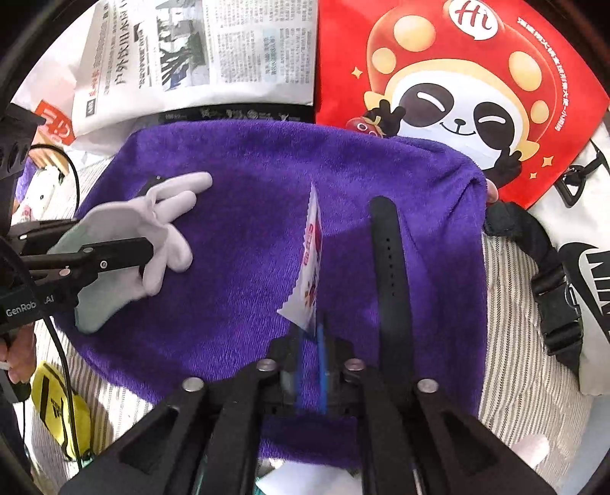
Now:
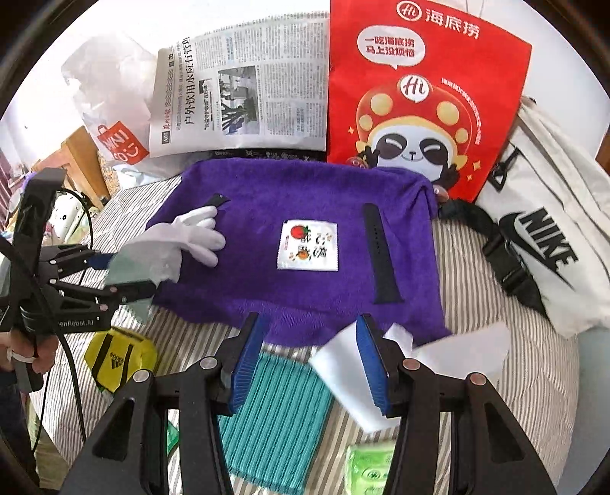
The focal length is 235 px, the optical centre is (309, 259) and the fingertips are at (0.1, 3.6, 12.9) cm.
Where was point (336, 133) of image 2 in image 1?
[331, 77]
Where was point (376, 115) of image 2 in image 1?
[404, 49]
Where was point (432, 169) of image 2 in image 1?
[485, 153]
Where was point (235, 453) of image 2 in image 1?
out of view
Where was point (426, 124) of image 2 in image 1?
[489, 80]
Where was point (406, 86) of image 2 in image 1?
[459, 12]
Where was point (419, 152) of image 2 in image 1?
[471, 122]
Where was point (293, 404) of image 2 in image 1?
out of view
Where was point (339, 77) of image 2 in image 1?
out of view
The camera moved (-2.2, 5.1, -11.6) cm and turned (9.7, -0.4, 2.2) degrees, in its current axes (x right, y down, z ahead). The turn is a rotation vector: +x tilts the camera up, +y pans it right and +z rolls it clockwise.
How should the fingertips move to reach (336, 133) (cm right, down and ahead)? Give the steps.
In image 1: (331, 77)
Lens distortion: too large to triangulate
Estimated depth ≈ 27.5 cm
Right of the camera ≈ 3.5 cm
Down from the camera ≈ -16.5 cm
From the fingertips = (right, down, depth) - fingertips = (3.5, -16.5, 27.5) - (0.1, 3.6, 12.9) = (3.4, -20.1, 14.6) cm
Between the fingers? no
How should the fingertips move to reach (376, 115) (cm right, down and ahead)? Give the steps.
In image 1: (404, 49)
Lens distortion: too large to triangulate
Estimated depth ≈ 23.5 cm
Right of the camera ≈ 8.0 cm
Down from the camera ≈ -17.3 cm
From the fingertips = (right, down, depth) - fingertips = (8.0, -17.3, 23.5) - (0.1, 3.6, 12.9) = (7.9, -20.9, 10.6) cm
Between the fingers? no
